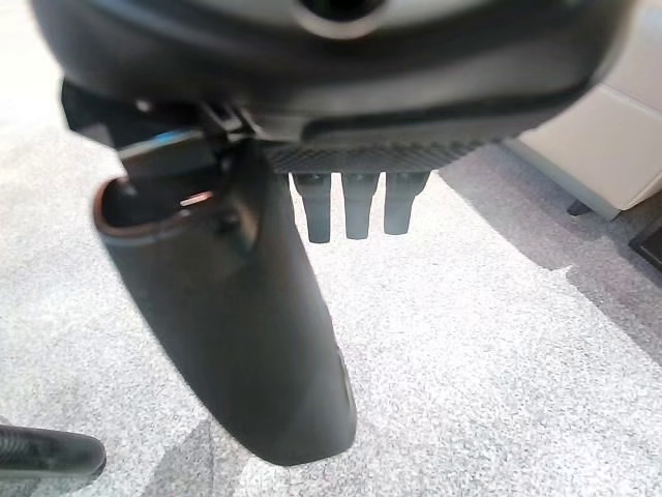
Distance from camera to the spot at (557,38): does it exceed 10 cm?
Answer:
no
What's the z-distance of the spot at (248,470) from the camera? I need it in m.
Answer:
approx. 0.373 m
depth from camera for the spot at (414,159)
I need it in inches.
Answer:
approx. 2.9 in
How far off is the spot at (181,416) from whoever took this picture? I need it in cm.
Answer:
approx. 41.1 cm
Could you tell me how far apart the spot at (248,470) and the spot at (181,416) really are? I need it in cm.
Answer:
approx. 11.4 cm
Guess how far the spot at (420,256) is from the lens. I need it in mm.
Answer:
approx. 536 mm
